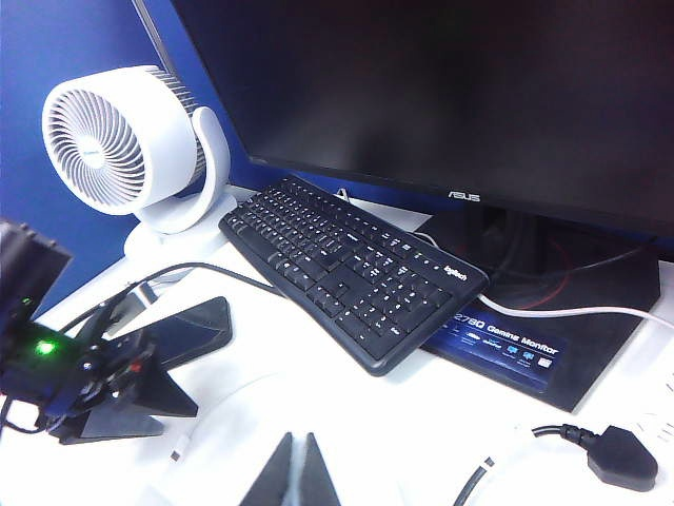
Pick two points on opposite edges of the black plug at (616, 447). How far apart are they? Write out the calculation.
Actual size ≈ 3.6 cm
Edges: (592, 470), (632, 433)
Size in pixels = √((632 - 592)² + (470 - 433)²) = 54 px
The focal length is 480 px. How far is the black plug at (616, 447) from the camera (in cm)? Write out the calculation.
Distance = focal length · actual size / size in pixels = 480 · 3.6 / 54 = 32.0 cm
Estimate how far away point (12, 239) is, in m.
0.338
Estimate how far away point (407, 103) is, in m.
0.377
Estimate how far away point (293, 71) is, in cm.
43.1
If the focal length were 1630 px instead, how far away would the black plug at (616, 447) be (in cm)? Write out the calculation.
Distance = focal length · actual size / size in pixels = 1630 · 3.6 / 54 = 108.7 cm
